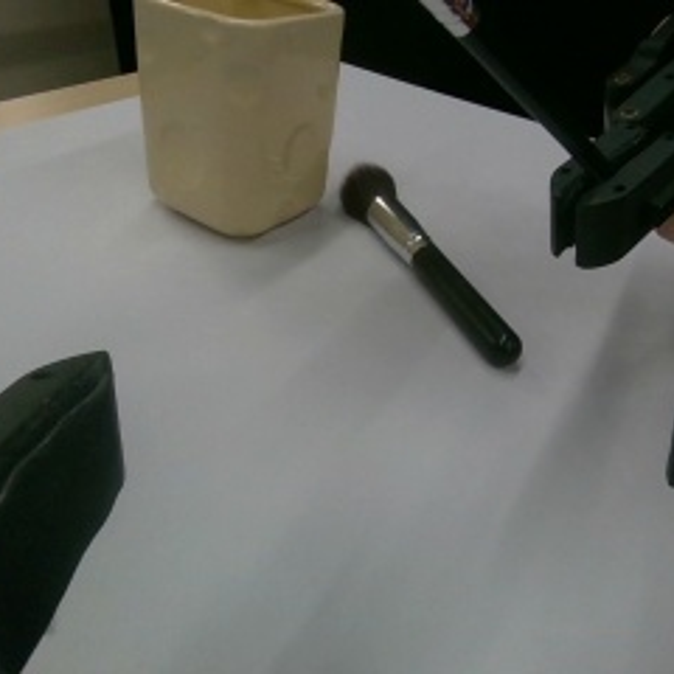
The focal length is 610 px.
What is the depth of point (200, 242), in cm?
31.8
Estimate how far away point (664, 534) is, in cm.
20.7
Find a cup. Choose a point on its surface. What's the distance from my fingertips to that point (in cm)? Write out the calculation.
Where the fingertips would meet: at (384, 378), depth ≈ 11.4 cm
Cup: at (237, 57), depth ≈ 26.1 cm
Forward = object depth - fingertip depth = 26.1 - 11.4 = 14.7 cm
Right of the fingertips ≈ -5.0 cm
Down from the fingertips ≈ -12.8 cm
Total distance = sqrt(forward^2 + right^2 + down^2) = sqrt(14.7^2 + (-5.0)^2 + (-12.8)^2) = 20.1 cm
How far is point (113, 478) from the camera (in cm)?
9.0
